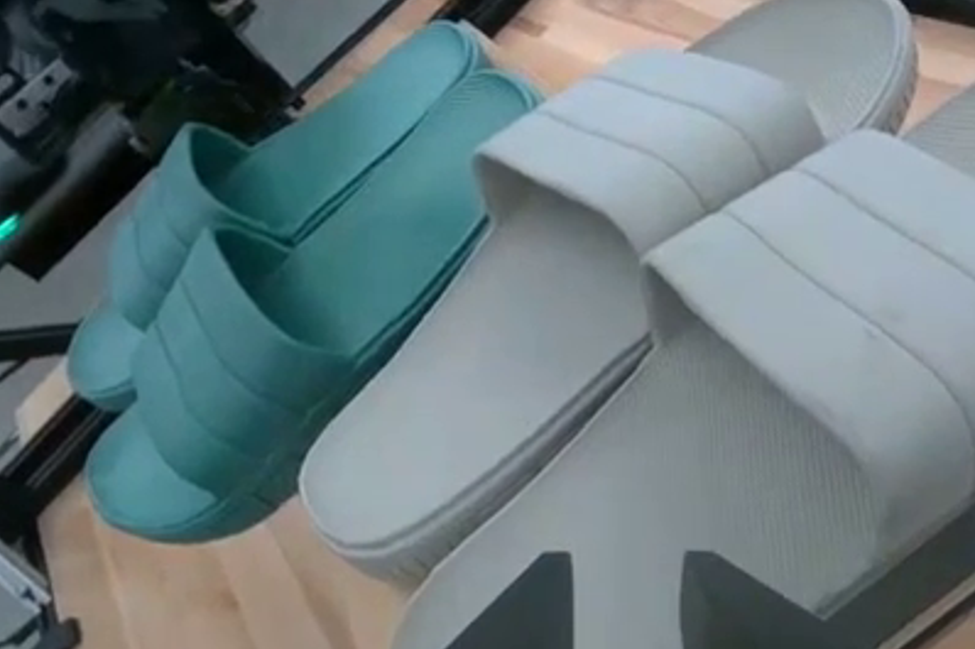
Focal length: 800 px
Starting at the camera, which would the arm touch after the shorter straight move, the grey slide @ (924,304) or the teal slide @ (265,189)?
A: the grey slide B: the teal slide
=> A
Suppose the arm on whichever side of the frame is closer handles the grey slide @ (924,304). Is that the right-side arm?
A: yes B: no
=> A
